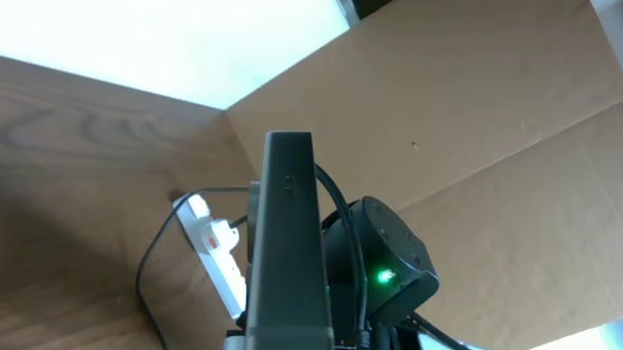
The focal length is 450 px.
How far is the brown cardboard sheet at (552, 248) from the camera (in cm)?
93.9
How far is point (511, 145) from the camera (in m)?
0.917
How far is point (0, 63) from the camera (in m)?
0.508
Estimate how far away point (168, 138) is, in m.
0.791
